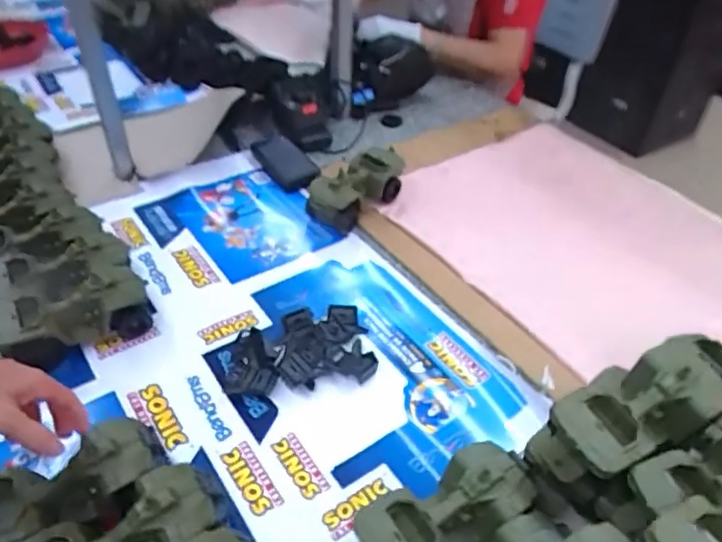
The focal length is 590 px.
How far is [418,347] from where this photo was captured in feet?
2.51

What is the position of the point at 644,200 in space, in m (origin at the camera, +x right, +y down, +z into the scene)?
(0.493, -0.123, 1.025)

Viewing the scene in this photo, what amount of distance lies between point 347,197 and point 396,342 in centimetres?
25.0

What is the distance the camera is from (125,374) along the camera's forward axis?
0.71 m

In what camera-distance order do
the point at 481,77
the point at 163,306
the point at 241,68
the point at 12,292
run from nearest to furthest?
the point at 12,292
the point at 163,306
the point at 241,68
the point at 481,77

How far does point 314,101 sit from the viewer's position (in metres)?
1.09

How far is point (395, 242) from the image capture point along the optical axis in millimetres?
902

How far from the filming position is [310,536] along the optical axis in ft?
1.89

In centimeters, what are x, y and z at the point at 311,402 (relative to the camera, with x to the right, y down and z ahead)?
(-5.8, 15.4, 69.0)

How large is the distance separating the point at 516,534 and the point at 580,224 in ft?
2.43

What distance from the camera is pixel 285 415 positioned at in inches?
26.65

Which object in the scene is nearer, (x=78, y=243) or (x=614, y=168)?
(x=78, y=243)

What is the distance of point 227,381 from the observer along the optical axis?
27.62 inches

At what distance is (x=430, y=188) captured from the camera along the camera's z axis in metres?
1.13

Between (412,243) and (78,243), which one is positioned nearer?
(78,243)

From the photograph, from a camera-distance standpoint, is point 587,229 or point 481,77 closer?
point 587,229

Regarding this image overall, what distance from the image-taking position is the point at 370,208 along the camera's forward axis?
0.95m

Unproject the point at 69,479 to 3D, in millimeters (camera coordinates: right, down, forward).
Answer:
(-280, 200, 564)

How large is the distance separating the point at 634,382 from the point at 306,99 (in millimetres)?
758

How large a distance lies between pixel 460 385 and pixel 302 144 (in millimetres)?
588

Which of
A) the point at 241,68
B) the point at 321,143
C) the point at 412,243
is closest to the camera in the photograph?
the point at 412,243

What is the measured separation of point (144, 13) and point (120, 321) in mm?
974

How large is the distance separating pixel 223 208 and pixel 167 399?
384 millimetres
